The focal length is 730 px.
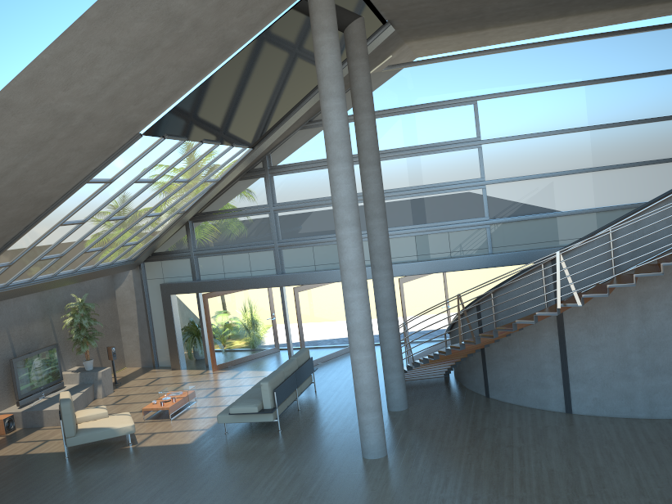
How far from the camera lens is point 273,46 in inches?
442

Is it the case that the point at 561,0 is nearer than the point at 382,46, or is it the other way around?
the point at 561,0

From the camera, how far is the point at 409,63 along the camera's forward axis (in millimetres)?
16265

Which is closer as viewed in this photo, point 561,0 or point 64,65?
point 64,65

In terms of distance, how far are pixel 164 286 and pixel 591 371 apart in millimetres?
11101

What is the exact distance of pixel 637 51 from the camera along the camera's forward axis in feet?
51.9

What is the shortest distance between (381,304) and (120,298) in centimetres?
953

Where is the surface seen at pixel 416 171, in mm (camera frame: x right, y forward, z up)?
(1810, 16521, 1821)

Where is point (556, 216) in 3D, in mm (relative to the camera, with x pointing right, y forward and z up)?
(4841, 16098, 778)

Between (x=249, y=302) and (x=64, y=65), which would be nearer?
(x=64, y=65)

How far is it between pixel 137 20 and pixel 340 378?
9742 millimetres

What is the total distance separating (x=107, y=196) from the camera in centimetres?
1274

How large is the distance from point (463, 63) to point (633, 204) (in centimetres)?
480

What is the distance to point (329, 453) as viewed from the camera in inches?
440

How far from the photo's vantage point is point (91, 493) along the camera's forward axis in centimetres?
1059

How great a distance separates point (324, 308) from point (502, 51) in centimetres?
717

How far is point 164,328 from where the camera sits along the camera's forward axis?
754 inches

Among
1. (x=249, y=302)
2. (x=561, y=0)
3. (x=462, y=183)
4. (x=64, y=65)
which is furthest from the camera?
(x=249, y=302)

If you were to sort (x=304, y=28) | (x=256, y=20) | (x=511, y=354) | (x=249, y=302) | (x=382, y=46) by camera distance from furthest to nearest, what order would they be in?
1. (x=249, y=302)
2. (x=382, y=46)
3. (x=511, y=354)
4. (x=304, y=28)
5. (x=256, y=20)

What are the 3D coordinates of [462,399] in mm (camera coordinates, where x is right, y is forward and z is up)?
(2291, 13248, -2691)

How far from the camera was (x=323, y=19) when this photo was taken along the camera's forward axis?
10.3 metres

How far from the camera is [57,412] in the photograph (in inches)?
572

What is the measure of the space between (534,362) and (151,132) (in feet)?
23.8
